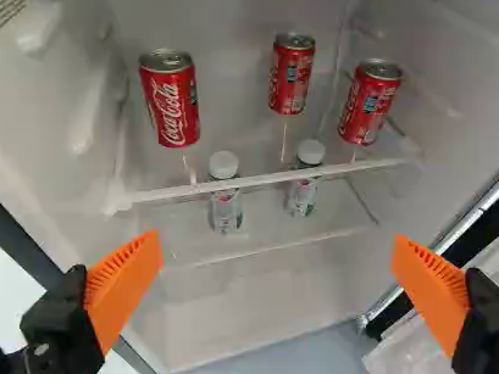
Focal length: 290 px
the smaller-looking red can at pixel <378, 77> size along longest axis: 10.8 centimeters.
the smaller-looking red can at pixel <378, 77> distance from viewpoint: 33.5 centimeters.
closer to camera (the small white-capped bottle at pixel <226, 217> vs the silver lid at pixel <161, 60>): The silver lid.
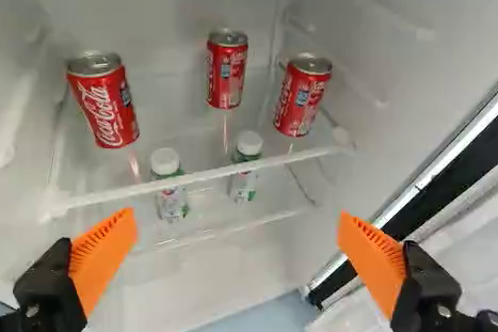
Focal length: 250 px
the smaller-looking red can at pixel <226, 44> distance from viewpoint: 33.2 centimeters.
